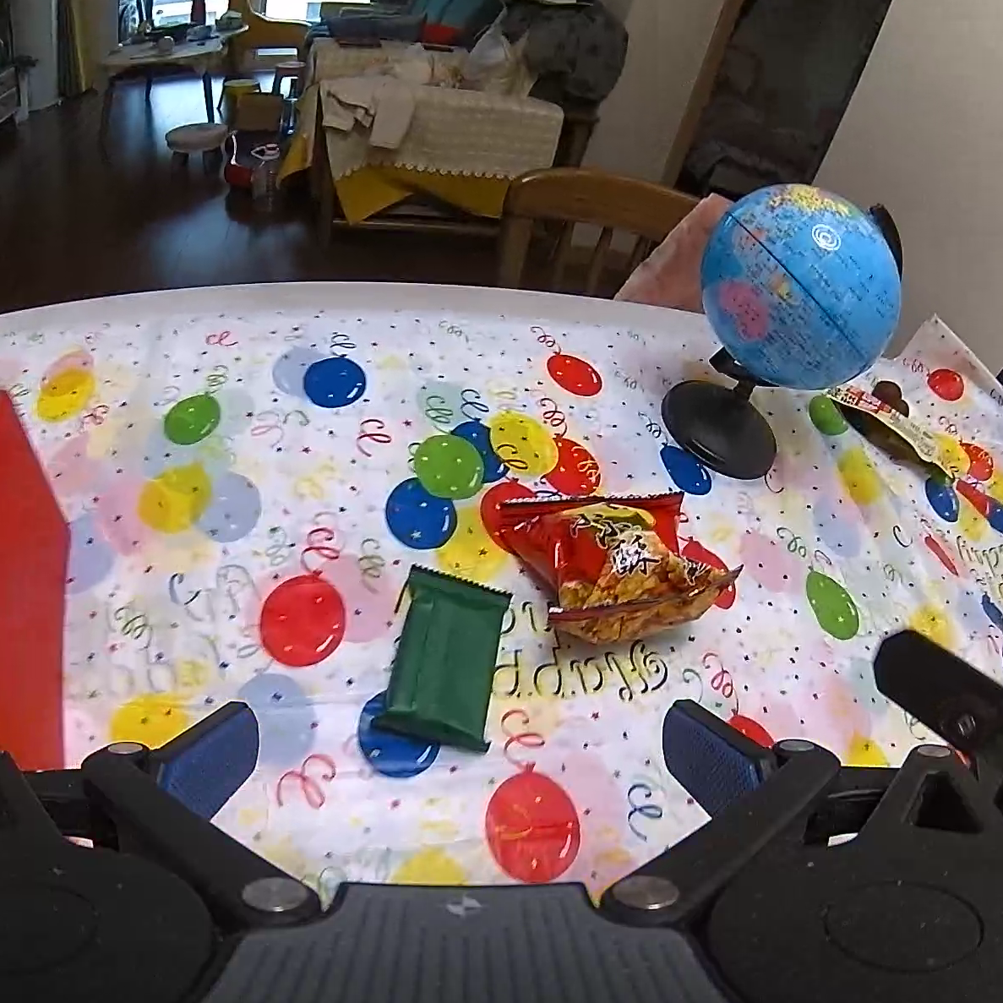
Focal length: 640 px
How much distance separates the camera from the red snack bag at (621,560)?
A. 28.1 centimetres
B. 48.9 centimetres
A
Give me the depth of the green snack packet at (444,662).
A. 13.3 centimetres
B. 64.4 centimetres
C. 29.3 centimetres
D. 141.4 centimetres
C
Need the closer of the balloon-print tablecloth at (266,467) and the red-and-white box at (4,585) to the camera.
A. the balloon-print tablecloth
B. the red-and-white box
B
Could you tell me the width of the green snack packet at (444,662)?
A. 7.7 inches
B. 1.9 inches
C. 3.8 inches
B
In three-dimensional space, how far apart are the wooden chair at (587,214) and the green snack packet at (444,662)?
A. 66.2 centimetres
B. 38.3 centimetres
A
